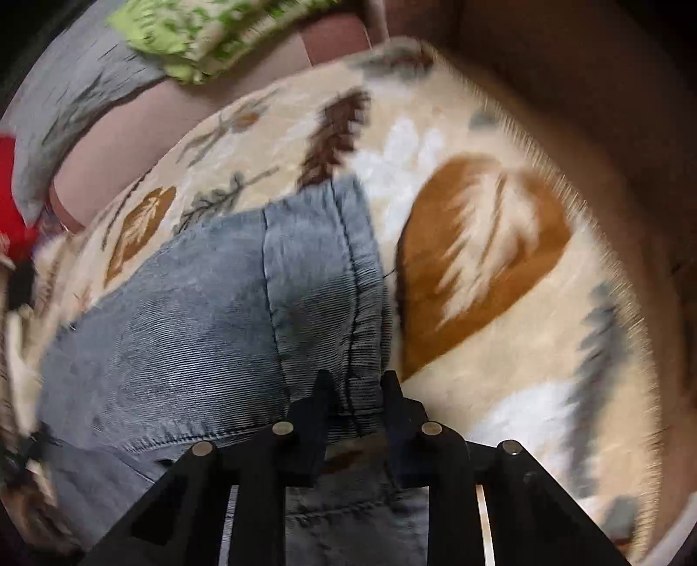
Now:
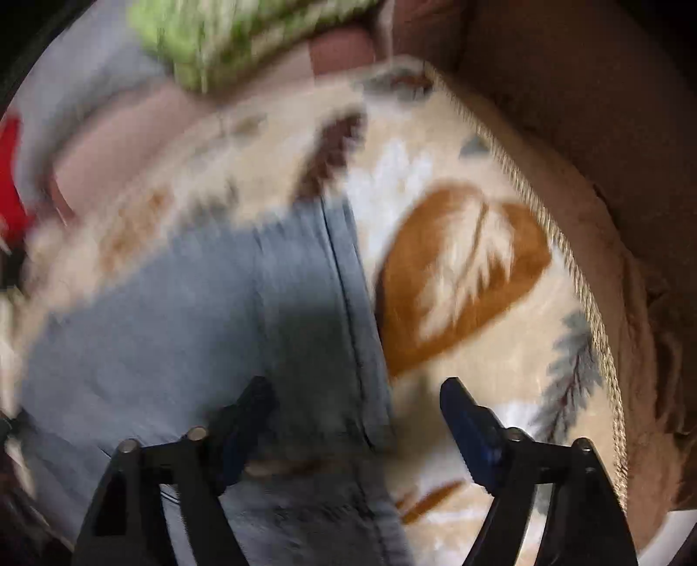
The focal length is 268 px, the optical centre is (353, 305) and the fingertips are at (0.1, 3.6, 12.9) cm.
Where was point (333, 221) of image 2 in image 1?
[342, 194]
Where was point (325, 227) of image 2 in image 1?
[333, 201]
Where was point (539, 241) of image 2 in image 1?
[562, 210]
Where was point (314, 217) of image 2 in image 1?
[322, 192]
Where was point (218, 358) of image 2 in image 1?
[228, 347]
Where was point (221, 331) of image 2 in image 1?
[230, 319]
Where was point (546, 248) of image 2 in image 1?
[571, 217]
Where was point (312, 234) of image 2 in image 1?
[321, 208]
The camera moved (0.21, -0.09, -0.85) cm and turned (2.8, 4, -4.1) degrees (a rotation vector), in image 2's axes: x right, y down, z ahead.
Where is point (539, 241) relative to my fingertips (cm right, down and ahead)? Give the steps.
In image 1: (562, 210)
Lens distortion: too large to triangulate
Depth by eye: about 15.3 cm
Right of the camera: about 13.2 cm
Down from the camera: about -4.6 cm
Offset = (right, down, depth) - fingertips = (13.2, -4.6, 15.3) - (0.1, 3.6, 12.9) = (13.1, -8.2, 2.4) cm
Between the fingers? no
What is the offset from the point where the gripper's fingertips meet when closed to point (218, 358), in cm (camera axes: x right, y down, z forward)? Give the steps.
In image 1: (228, 347)
Lens distortion: too large to triangulate
Depth by eye: about 14.6 cm
Right of the camera: about -8.2 cm
Down from the camera: about 3.2 cm
Offset = (right, down, depth) - fingertips = (-8.2, 3.2, 14.6) - (0.1, 3.6, 12.9) = (-8.3, -0.4, 1.7) cm
Between the fingers? no
